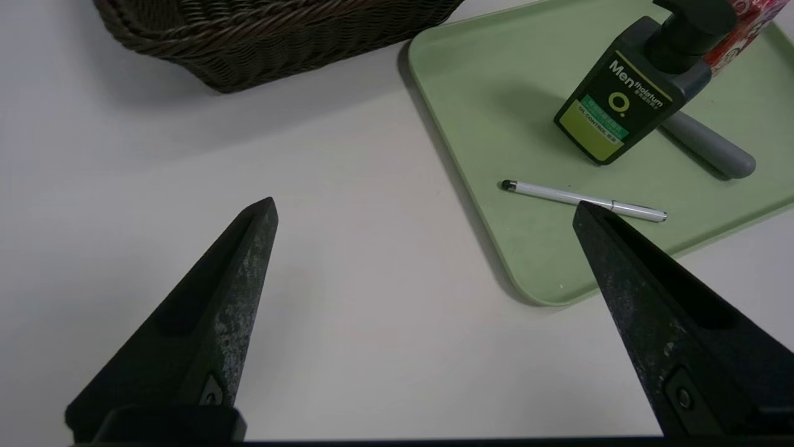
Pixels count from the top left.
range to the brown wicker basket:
25cm
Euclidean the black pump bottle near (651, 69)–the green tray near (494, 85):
14cm
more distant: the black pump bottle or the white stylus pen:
the white stylus pen
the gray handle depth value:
34cm
